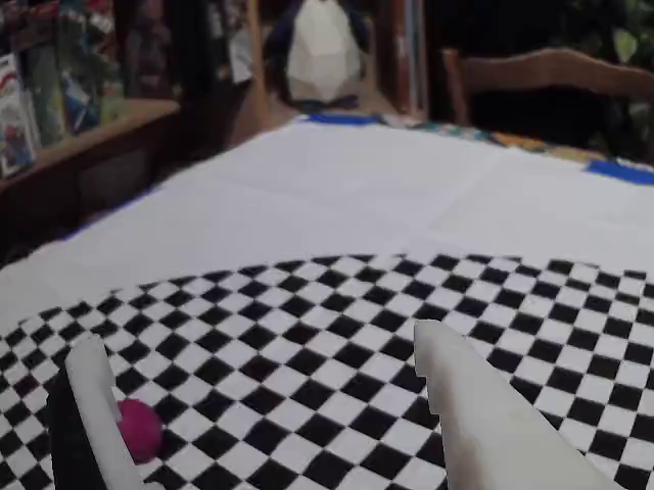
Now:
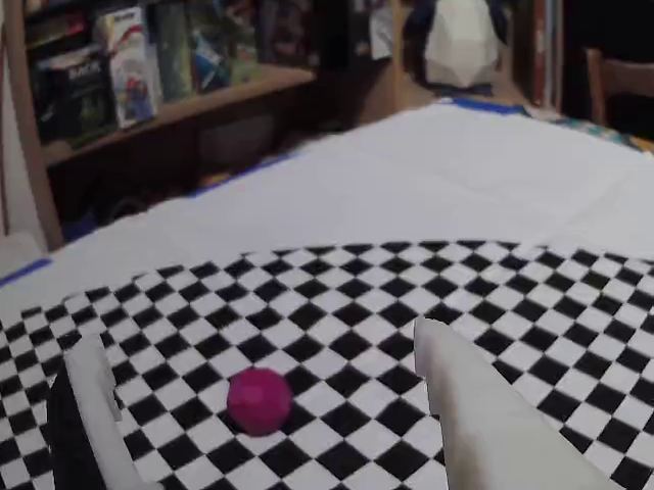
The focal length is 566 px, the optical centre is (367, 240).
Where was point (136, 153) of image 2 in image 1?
[21, 199]
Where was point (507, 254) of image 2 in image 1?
[363, 267]
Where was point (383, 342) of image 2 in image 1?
[245, 365]
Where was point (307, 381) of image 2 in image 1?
[176, 408]
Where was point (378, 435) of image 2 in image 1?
[247, 455]
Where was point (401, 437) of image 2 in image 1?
[269, 456]
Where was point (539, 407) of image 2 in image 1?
[406, 415]
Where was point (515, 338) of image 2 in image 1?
[375, 350]
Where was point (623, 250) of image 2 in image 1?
[487, 250]
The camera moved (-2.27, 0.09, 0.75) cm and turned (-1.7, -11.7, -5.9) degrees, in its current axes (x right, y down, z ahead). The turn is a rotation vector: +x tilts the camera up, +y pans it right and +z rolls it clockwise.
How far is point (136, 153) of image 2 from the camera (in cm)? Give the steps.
Match in image 1: (21, 199)
Lens distortion: too large to triangulate
Estimated depth ≈ 113.3 cm
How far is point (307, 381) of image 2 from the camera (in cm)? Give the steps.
Match in image 1: (176, 408)
Lens distortion: too large to triangulate
Estimated depth ≈ 30.3 cm
